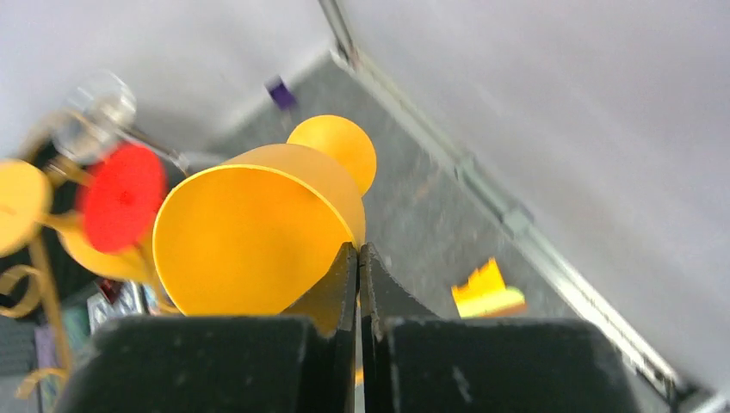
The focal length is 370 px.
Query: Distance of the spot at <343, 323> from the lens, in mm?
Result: Around 72 mm.
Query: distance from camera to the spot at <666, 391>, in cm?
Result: Around 41.0 cm.
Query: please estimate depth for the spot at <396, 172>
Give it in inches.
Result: Around 22.7 in.
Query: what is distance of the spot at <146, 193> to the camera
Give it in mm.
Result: Around 239 mm.
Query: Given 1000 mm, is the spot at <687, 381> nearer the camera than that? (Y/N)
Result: Y.
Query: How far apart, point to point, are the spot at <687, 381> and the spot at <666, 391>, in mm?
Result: Around 25 mm.
